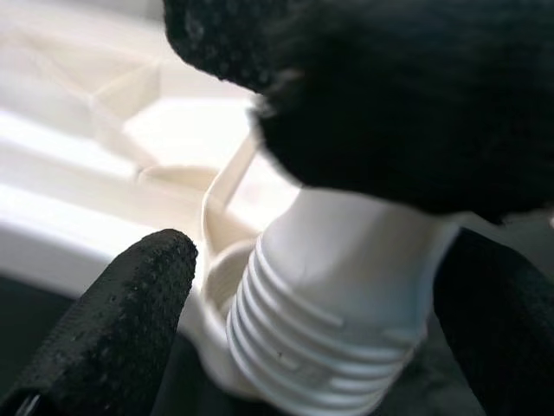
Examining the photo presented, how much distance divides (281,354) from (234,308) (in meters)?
0.020

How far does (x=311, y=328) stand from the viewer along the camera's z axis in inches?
3.27

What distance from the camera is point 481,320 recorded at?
7.1cm

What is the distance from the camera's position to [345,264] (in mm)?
78

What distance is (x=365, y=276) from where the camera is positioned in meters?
0.078

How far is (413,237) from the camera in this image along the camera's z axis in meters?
0.075

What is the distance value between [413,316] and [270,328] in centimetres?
3.5

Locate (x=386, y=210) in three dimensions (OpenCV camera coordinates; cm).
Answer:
(2.1, 0.1, 7.1)

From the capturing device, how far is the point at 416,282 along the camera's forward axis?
8.1cm

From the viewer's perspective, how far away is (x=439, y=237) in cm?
7.7

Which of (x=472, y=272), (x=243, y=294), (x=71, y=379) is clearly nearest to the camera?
(x=71, y=379)

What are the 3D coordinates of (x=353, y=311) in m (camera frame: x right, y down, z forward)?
(0.017, 0.024, 0.080)

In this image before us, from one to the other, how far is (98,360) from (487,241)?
0.081 meters

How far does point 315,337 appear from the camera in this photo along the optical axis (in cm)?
8.3

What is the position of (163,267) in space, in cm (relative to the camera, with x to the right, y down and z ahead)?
(-2.6, 1.3, 7.8)

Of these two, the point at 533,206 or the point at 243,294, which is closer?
the point at 533,206

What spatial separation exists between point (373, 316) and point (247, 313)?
0.033 m

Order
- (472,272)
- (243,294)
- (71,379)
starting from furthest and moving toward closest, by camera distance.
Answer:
(243,294)
(472,272)
(71,379)

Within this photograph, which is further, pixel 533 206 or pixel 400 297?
pixel 400 297

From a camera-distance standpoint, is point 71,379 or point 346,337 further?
point 346,337

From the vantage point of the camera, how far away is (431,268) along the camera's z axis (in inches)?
3.19
